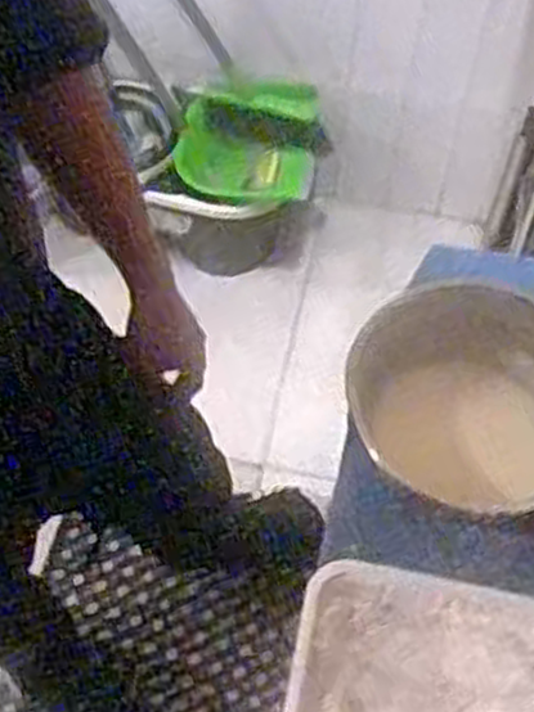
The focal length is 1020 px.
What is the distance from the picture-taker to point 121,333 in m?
0.955

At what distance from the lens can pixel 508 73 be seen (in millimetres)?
1790

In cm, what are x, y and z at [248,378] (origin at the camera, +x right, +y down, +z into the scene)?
(-3.6, 4.4, 203.2)

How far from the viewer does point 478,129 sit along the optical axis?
188.1 cm

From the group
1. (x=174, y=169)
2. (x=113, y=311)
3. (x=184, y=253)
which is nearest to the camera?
(x=113, y=311)

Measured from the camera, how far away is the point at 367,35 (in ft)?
5.789

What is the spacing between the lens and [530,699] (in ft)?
2.397

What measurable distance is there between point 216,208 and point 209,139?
13.5cm

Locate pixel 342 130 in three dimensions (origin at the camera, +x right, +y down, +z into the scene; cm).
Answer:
(14.4, -43.0, 192.4)

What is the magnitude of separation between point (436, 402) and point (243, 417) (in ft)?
4.038

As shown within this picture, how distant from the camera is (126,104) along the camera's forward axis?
186.7cm

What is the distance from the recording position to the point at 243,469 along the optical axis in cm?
173.7

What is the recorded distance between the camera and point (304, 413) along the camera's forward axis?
2.048 m

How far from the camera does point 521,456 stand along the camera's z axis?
2.793 ft

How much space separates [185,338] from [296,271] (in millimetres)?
1011

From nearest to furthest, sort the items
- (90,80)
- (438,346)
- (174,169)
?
(90,80), (438,346), (174,169)

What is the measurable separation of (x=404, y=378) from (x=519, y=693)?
0.823 feet

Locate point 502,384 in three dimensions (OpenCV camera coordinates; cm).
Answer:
(19.5, 2.4, 84.7)

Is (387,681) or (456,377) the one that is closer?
(387,681)

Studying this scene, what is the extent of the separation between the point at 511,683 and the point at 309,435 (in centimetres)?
132.5

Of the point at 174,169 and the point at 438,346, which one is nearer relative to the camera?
the point at 438,346

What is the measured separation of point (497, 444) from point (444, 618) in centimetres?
16.4

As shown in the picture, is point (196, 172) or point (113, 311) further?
point (196, 172)
